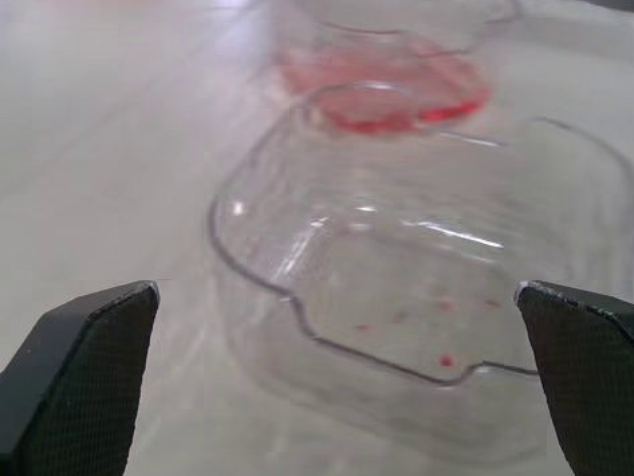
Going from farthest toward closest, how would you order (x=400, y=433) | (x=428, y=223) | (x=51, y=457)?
1. (x=428, y=223)
2. (x=400, y=433)
3. (x=51, y=457)

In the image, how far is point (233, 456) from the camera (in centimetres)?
19.0

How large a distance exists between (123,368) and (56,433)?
2.0cm

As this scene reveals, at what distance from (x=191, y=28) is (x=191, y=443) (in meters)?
0.411

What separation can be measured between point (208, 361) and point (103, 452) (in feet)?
0.492

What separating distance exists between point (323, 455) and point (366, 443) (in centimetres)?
1.7

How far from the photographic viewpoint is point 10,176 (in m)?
0.307

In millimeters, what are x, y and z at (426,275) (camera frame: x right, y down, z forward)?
(56, 19, 270)

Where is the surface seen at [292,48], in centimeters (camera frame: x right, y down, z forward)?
(-2.1, -16.4, 46.3)

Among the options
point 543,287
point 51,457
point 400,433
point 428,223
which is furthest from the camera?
point 428,223

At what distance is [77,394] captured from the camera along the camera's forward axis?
6.4 cm

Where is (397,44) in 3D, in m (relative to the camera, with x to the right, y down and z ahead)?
(0.070, -0.169, 0.472)

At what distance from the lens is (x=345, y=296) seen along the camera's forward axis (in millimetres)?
253

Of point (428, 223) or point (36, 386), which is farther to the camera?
point (428, 223)

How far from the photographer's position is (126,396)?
0.080 meters

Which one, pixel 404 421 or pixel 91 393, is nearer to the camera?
pixel 91 393

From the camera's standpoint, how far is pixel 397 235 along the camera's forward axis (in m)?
0.292

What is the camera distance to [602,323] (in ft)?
0.252

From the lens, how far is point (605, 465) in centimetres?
7.5

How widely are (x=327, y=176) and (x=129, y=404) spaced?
0.250 metres

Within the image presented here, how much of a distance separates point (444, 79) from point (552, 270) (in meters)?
0.212

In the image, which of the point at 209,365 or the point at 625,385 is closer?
the point at 625,385

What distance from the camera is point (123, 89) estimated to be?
15.73 inches
